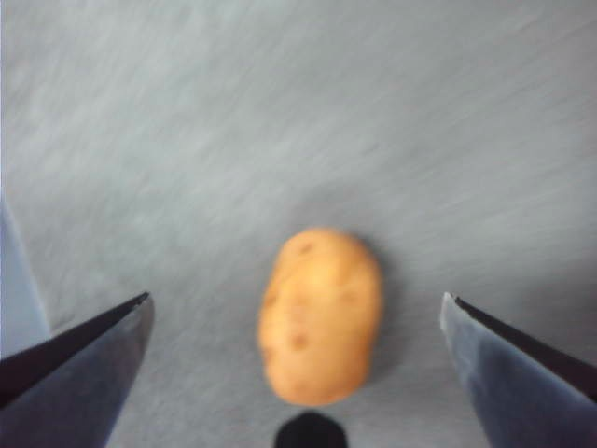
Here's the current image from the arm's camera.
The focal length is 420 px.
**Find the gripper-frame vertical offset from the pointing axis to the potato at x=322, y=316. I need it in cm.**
You'd move 4 cm down.

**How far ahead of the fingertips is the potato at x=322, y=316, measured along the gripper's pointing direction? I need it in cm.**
I'd say 6 cm.

